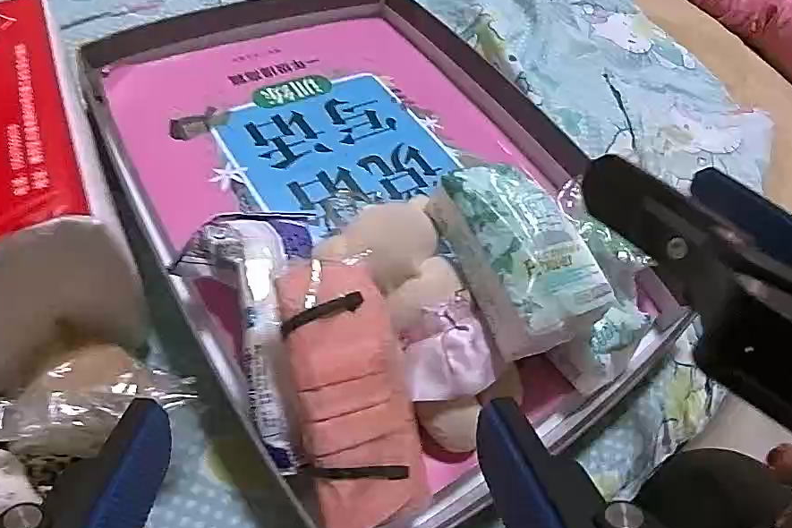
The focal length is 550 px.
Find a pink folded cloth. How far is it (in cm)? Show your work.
Location: (351, 396)
Edge pixels: (321, 261), (379, 525)
Size in the image = √((379 - 321)² + (525 - 261)²) = 270 px
True size ≈ 9.1 cm
Depth = focal length × true size / size in the image = 550 × 9.1 / 270 = 18.5 cm
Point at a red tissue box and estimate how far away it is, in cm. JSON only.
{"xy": [2, 149], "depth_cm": 16.5}
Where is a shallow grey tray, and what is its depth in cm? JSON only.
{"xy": [118, 104], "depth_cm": 28.7}
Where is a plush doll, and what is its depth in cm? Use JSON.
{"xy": [422, 280], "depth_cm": 20.7}
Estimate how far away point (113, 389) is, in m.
0.170
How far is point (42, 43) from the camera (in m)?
0.208
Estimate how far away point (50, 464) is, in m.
0.168
